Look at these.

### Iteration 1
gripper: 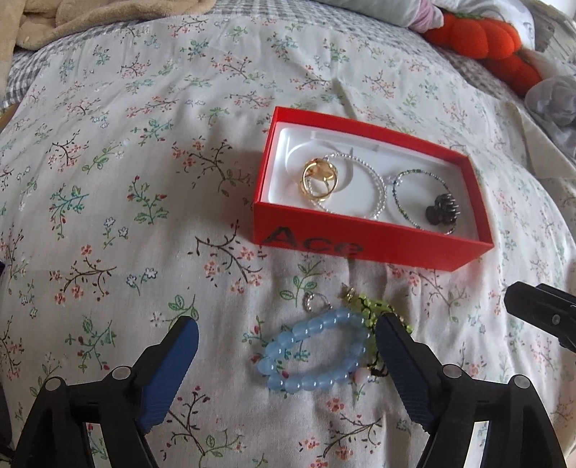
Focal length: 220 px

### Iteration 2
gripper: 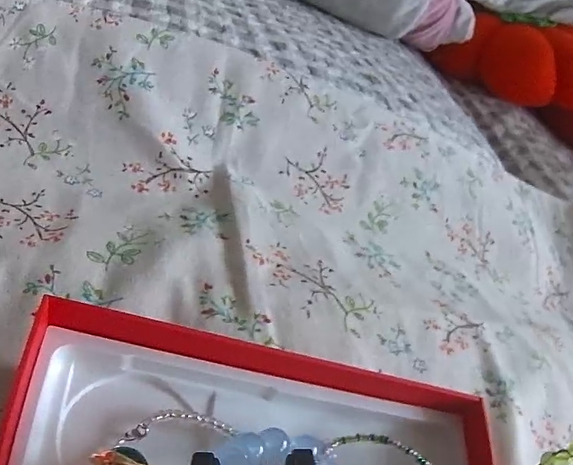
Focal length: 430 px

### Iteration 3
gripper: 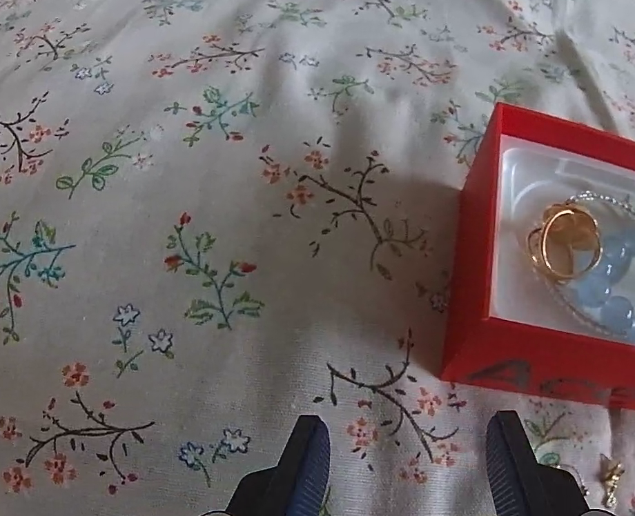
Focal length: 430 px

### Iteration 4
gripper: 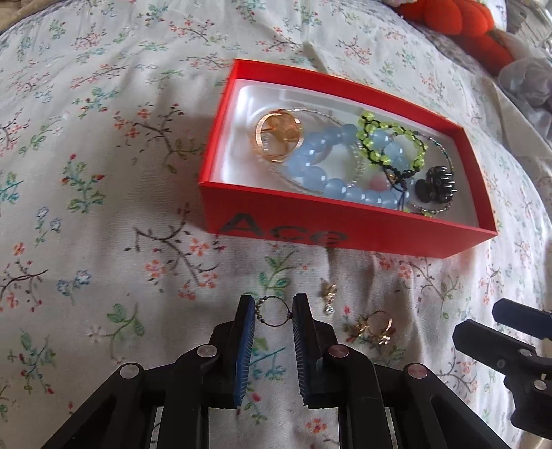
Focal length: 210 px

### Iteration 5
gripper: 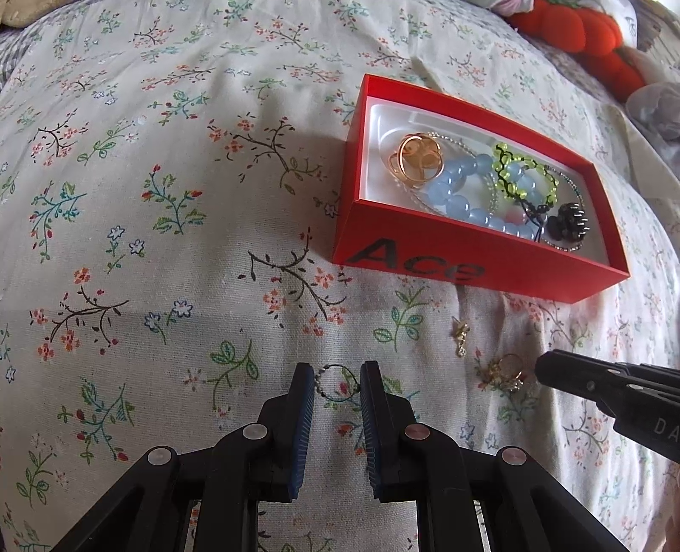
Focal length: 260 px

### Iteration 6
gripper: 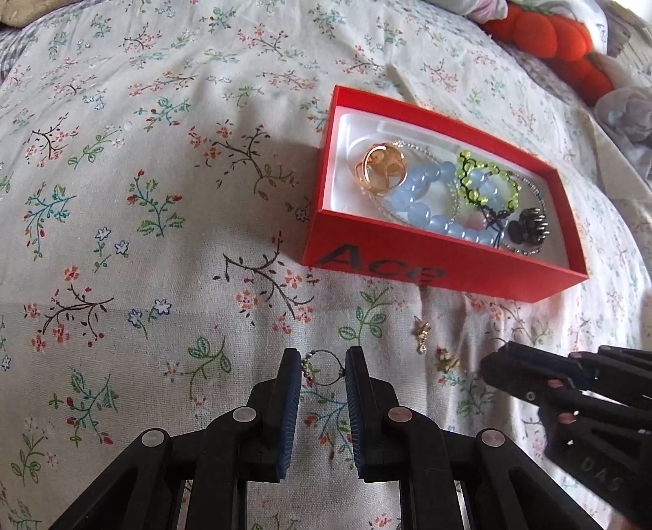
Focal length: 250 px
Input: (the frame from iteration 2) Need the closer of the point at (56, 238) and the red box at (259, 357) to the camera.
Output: the red box at (259, 357)
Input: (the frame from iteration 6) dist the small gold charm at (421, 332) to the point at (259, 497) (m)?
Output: 0.128 m
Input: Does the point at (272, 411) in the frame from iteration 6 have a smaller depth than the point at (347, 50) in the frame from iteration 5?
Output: yes
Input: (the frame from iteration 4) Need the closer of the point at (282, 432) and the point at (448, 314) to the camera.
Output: the point at (282, 432)
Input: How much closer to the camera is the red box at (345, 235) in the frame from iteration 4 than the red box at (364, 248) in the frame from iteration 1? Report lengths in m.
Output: 0.049 m
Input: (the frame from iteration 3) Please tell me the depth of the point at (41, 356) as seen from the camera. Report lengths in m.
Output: 0.170 m
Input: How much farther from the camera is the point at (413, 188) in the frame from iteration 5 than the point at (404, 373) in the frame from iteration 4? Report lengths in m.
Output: 0.080 m
